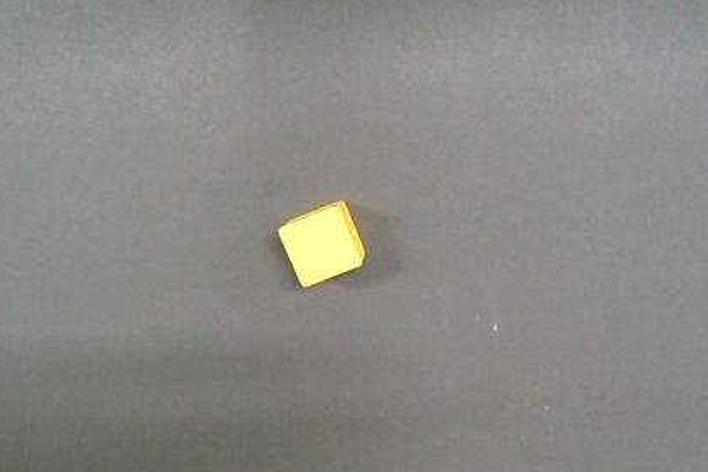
Across, is the block bigger than 0.1 m? Return a boolean. Answer: false
